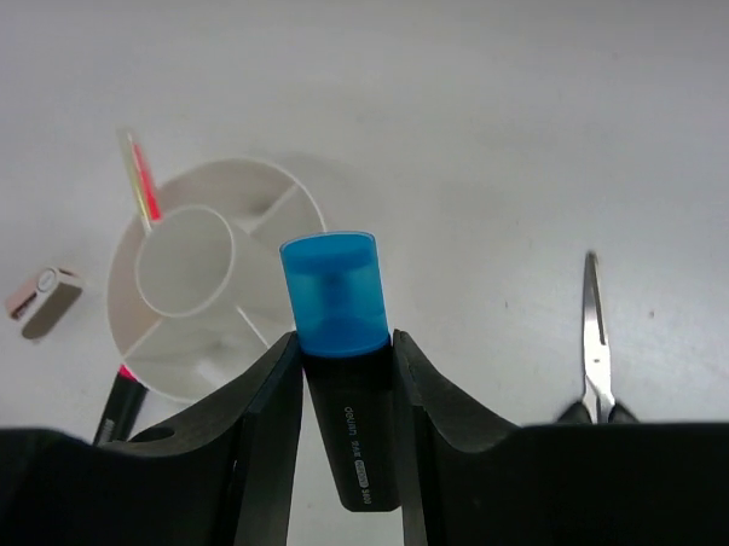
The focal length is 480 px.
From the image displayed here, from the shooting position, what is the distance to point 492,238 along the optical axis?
0.33 metres

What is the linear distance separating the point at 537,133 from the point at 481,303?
5.16 inches

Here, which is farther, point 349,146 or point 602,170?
point 349,146

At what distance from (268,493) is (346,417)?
59 millimetres

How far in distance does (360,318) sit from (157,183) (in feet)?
1.18

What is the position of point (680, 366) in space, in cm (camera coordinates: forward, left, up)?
(28.0, -18.8, -5.6)

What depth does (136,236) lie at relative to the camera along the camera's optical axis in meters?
0.31

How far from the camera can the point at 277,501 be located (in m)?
0.09

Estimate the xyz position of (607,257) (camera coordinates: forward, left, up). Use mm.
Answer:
(307, -157, 10)

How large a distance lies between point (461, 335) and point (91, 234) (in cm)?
34.2

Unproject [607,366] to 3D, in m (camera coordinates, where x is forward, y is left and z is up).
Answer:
(0.288, -0.148, -0.057)

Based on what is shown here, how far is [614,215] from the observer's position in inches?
12.33

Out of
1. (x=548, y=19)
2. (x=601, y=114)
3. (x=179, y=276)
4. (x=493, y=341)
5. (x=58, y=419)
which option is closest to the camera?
(x=179, y=276)

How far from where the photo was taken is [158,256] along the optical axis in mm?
267

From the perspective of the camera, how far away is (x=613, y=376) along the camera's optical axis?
287mm

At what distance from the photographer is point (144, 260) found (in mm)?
263

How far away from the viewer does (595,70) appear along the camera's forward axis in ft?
1.13

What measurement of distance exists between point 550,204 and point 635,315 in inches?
3.55

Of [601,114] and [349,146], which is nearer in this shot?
[601,114]

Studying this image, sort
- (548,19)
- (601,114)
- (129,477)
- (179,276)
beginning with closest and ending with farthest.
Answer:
(129,477), (179,276), (601,114), (548,19)

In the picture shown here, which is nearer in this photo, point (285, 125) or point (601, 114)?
point (601, 114)

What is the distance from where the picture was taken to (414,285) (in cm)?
33.8

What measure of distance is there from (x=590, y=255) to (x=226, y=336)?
0.817ft
